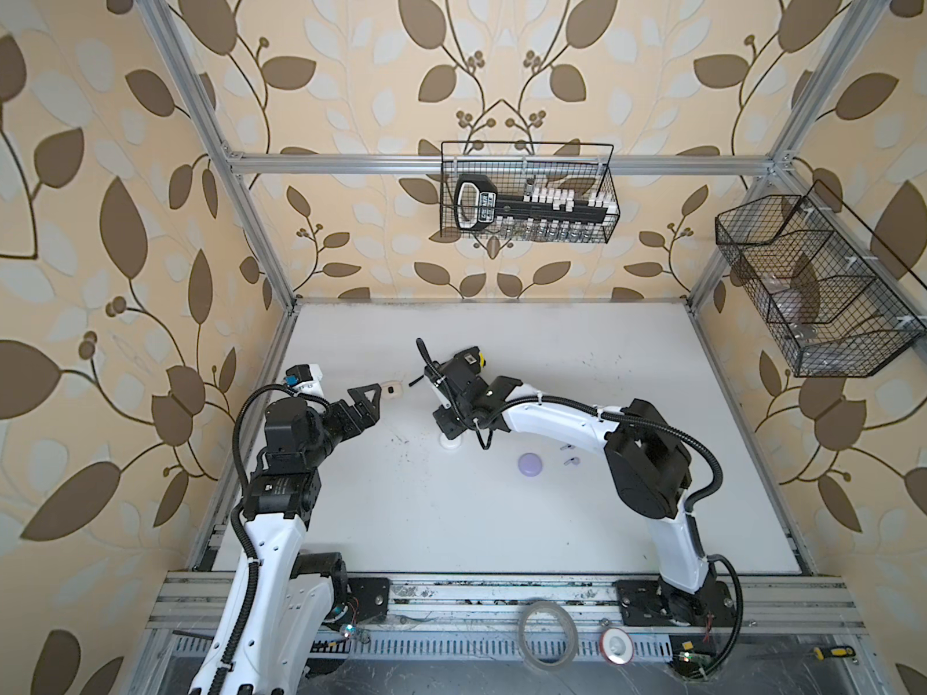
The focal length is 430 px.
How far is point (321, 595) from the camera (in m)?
0.62
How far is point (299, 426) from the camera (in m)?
0.58
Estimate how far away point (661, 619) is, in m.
0.73
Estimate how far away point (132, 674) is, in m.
0.69
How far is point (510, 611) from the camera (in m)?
0.74
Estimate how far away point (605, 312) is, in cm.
121.1
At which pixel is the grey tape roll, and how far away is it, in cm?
(551, 606), 71.2 cm
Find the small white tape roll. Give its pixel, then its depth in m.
(615, 643), 0.709 m
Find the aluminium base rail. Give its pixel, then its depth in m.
(422, 604), 0.764 m
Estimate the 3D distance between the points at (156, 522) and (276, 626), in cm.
44.2
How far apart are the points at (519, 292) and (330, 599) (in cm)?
88.3
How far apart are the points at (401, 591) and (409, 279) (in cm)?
77.0
